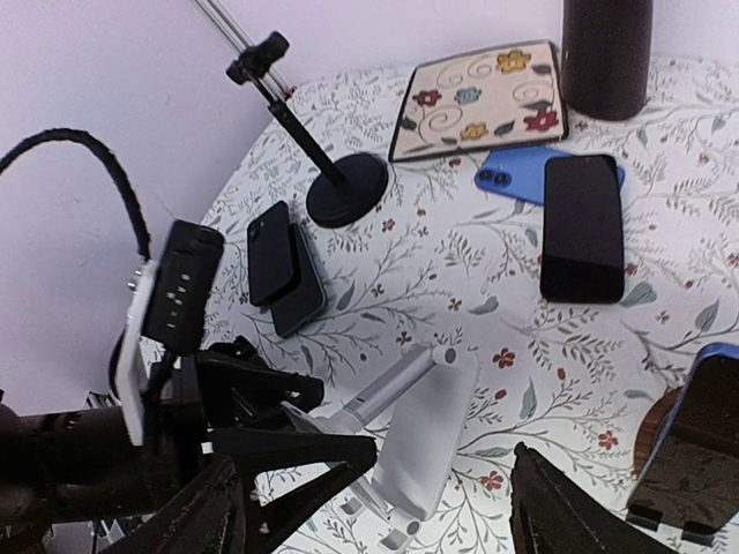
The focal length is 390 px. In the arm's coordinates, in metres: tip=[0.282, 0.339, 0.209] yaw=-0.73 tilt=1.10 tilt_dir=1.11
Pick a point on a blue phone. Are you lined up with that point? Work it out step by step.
Blue phone: at (512, 172)
Spot straight below the gripper: (509, 487)
Offset right in the image ≈ 0.061 m
Offset up in the image ≈ 0.281 m
Image right, in the arm's axes = (cos(yaw), sin(yaw)) = (cos(-0.73), sin(-0.73)) = (0.745, -0.667)
Image up, in the arm's axes = (-sin(yaw), cos(yaw)) = (0.667, 0.745)
Move = offset right × image right + offset up × image up = 0.061 × (0.745, -0.667) + 0.281 × (0.667, 0.745) = (0.233, 0.169) m
Target = tip + move = (0.282, 0.339) + (0.233, 0.169) = (0.515, 0.508) m
Distance to move = √(0.233² + 0.169²) = 0.288 m
Lined up (within 0.02 m)? 0.288 ≥ 0.02, so no
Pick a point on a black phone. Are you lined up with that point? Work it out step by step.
Black phone: at (583, 219)
Spot straight below the gripper: (509, 487)
Offset right in the image ≈ 0.106 m
Offset up in the image ≈ 0.196 m
Image right, in the arm's axes = (cos(yaw), sin(yaw)) = (cos(-0.73), sin(-0.73)) = (0.745, -0.667)
Image up, in the arm's axes = (-sin(yaw), cos(yaw)) = (0.667, 0.745)
Move = offset right × image right + offset up × image up = 0.106 × (0.745, -0.667) + 0.196 × (0.667, 0.745) = (0.210, 0.075) m
Target = tip + move = (0.282, 0.339) + (0.210, 0.075) = (0.492, 0.414) m
Distance to move = √(0.210² + 0.075²) = 0.223 m
Lined up (within 0.02 m)? 0.223 ≥ 0.02, so no
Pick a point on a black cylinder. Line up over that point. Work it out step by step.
Black cylinder: at (606, 34)
Spot straight below the gripper: (509, 487)
Offset right in the image ≈ 0.194 m
Offset up in the image ≈ 0.310 m
Image right, in the arm's axes = (cos(yaw), sin(yaw)) = (cos(-0.73), sin(-0.73)) = (0.745, -0.667)
Image up, in the arm's axes = (-sin(yaw), cos(yaw)) = (0.667, 0.745)
Move = offset right × image right + offset up × image up = 0.194 × (0.745, -0.667) + 0.310 × (0.667, 0.745) = (0.351, 0.102) m
Target = tip + move = (0.282, 0.339) + (0.351, 0.102) = (0.633, 0.441) m
Distance to move = √(0.351² + 0.102²) = 0.366 m
Lined up already (within 0.02 m)? 0.366 ≥ 0.02, so no
